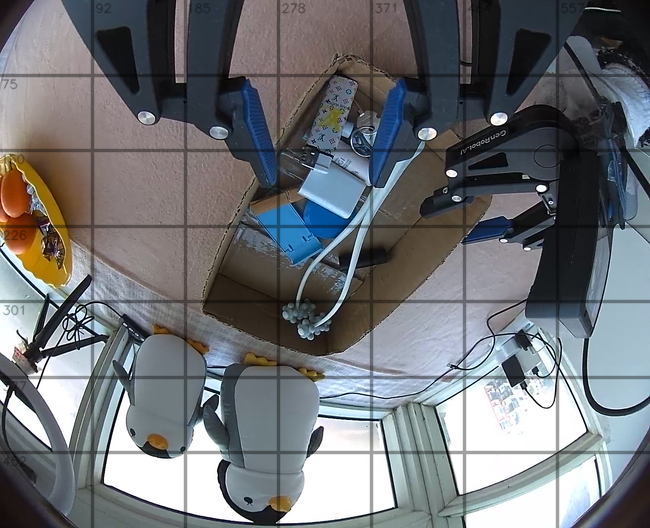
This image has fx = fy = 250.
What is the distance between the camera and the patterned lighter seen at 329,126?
17.3 cm
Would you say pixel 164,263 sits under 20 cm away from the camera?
no
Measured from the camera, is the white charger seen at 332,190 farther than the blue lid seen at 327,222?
no
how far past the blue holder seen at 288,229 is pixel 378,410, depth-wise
30.8 cm
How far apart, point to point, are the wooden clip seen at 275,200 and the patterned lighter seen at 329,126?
7.8 cm
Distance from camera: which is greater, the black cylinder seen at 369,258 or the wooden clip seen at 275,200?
the black cylinder
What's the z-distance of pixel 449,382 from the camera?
50.9 cm
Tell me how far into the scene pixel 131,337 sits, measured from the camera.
34.6 cm
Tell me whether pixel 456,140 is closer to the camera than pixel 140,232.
yes
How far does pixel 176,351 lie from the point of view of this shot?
31.9 cm
